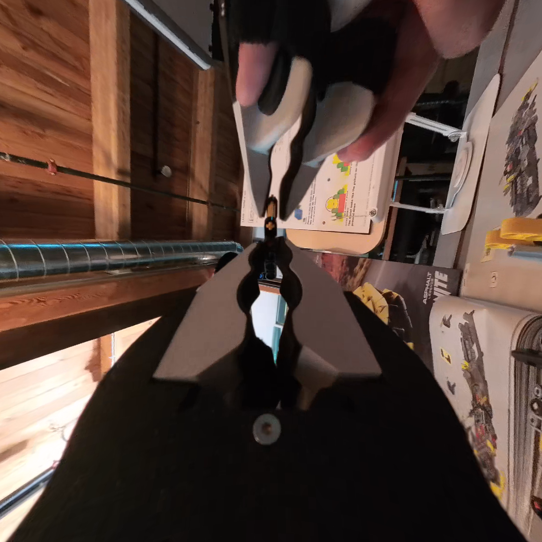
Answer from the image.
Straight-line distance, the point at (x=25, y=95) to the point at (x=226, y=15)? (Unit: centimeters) 279.6 cm
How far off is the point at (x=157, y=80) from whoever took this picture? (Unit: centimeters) 267.3 cm
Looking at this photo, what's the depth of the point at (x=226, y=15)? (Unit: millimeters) 104 mm
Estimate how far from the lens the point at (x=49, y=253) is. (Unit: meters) 1.428 m
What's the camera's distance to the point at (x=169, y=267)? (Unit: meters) 2.733 m
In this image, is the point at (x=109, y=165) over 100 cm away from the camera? Yes
